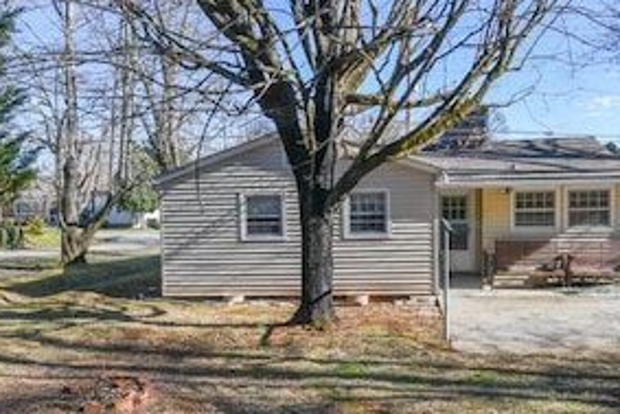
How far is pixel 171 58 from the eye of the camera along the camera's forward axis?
24.0 ft

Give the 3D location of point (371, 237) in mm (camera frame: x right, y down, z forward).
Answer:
(1182, 591, 12543)

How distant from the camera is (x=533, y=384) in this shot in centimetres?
615

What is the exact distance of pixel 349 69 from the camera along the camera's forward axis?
8369 mm

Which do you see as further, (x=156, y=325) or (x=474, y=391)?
(x=156, y=325)

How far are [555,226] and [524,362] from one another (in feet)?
24.5

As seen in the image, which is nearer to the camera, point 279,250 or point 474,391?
point 474,391

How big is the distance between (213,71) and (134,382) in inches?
142

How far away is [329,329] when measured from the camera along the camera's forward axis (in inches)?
356

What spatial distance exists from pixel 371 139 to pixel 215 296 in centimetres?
578

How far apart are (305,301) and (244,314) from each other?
2051 millimetres

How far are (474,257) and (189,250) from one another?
20.8 feet

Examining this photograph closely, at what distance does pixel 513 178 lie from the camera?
13.2m

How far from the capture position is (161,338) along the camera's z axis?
8916 millimetres

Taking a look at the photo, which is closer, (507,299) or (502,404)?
(502,404)

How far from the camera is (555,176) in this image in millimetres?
13161

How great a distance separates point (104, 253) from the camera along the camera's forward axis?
85.0ft

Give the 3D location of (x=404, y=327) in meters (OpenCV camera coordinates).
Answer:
(1.34, 1.70, 9.29)

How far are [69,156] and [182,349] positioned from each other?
12.0 meters

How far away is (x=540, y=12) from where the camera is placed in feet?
25.2

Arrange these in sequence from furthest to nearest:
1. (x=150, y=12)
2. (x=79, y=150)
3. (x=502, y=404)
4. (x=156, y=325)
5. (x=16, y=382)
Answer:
(x=79, y=150) → (x=156, y=325) → (x=150, y=12) → (x=16, y=382) → (x=502, y=404)

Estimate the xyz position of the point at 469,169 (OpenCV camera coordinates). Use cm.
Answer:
(345, -78, 1420)

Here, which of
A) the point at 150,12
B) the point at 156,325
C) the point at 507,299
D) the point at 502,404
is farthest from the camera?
the point at 507,299
